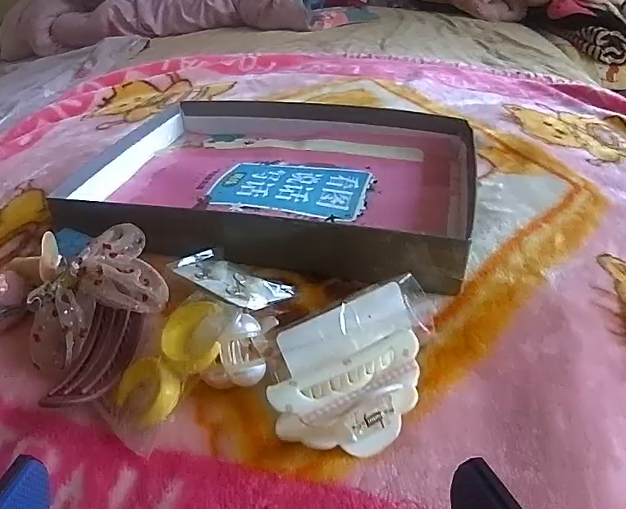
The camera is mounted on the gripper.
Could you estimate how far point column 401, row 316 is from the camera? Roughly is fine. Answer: 10 in
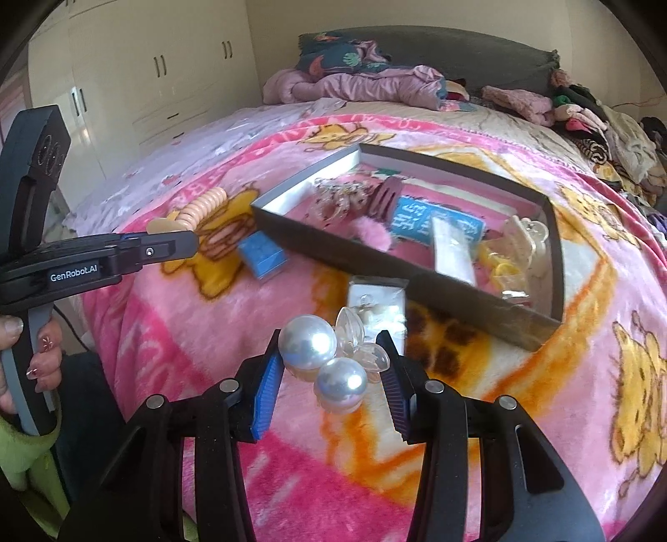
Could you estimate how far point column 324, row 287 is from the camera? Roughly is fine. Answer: 8 in
